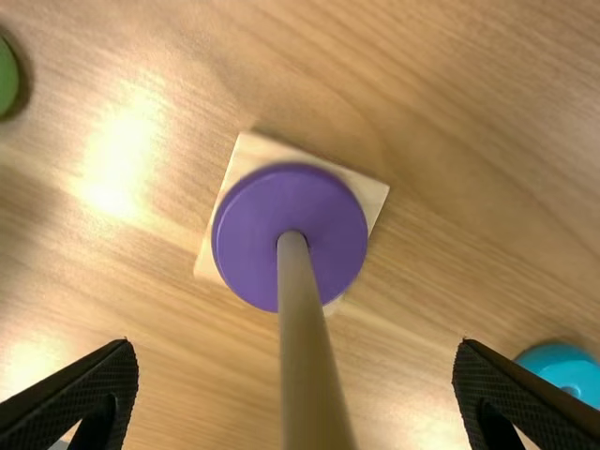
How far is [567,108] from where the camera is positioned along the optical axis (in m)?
0.202

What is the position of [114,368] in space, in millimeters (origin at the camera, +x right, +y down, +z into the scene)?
(-42, 33, 84)

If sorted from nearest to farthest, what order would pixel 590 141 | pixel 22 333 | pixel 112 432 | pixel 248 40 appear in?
pixel 112 432 → pixel 248 40 → pixel 590 141 → pixel 22 333

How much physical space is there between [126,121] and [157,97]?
0.85 inches

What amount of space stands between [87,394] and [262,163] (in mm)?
132

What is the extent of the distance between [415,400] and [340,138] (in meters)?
0.192

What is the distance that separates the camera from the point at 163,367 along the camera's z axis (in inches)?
9.52

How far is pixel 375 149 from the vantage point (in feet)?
0.672

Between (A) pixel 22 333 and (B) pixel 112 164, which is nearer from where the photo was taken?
(B) pixel 112 164

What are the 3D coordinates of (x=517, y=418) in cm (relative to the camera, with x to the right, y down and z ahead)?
(4.2, 3.6, 6.8)

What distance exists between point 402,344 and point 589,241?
0.439 feet

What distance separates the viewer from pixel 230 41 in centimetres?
18.6

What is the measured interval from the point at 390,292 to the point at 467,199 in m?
0.073

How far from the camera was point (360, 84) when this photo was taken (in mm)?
195

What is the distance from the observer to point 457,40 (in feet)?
0.622

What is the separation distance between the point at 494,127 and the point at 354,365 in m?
0.172

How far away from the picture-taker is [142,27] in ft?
0.600

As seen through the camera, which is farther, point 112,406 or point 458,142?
point 458,142

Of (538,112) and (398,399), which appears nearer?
(538,112)

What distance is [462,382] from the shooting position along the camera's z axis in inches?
3.53

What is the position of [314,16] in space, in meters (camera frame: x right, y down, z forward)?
(0.010, -0.107, 0.184)

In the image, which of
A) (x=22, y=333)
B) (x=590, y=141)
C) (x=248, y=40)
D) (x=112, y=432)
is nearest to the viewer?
(x=112, y=432)

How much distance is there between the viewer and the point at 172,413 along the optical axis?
0.253 meters
